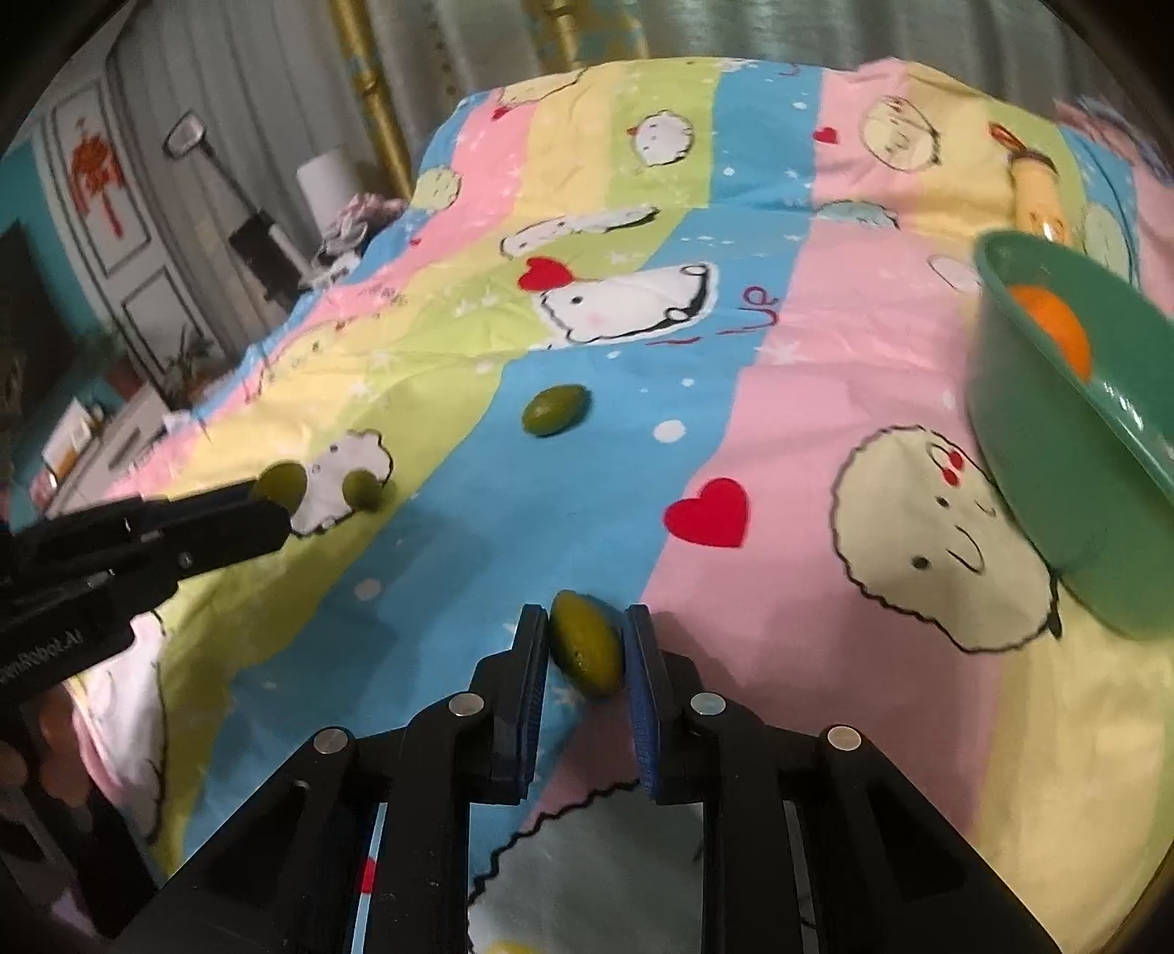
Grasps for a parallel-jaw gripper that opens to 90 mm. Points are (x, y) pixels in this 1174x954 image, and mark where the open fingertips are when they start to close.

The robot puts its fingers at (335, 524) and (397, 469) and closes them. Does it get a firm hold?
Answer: Yes

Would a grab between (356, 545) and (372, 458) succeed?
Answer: Yes

